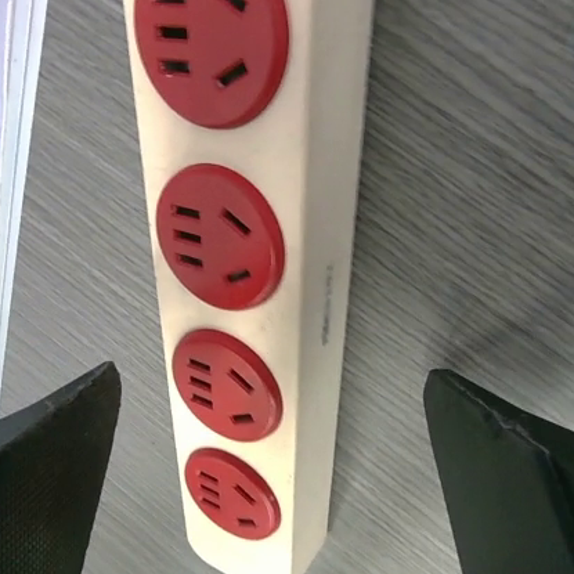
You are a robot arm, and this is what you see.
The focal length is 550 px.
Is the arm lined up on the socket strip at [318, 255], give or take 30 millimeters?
no
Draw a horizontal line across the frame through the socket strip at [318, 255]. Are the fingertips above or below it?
below
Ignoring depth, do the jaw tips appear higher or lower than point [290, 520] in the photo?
higher
